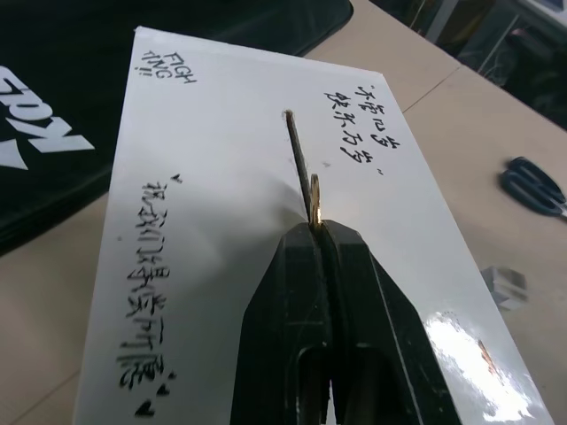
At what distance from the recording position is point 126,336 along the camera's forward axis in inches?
3.14

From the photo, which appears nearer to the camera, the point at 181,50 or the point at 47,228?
the point at 181,50

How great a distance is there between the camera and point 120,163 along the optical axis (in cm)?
11.4

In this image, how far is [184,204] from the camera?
109mm

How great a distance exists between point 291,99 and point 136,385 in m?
0.127

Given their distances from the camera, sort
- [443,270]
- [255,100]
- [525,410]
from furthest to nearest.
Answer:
1. [255,100]
2. [443,270]
3. [525,410]

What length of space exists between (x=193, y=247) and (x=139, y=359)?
33 mm

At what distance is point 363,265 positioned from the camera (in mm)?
72

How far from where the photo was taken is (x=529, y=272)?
13.63 inches

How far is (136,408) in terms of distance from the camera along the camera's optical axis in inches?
2.83

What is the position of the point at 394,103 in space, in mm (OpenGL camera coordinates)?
(57, 58, -181)

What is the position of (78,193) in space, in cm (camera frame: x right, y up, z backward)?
(-14.3, 1.5, -24.4)

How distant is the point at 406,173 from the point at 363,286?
95 mm

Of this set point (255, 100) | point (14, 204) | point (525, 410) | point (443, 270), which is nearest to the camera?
point (525, 410)

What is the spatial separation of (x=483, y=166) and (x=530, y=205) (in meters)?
0.070

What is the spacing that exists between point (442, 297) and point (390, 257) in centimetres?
2.1

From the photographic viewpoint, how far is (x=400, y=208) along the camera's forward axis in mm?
134

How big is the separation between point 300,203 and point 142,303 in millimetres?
59

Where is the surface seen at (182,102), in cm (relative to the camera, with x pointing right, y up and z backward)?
(-4.0, 4.5, -13.9)

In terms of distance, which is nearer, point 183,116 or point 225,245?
point 225,245

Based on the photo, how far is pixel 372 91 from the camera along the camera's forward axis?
0.182 meters

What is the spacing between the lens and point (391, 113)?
0.174 meters
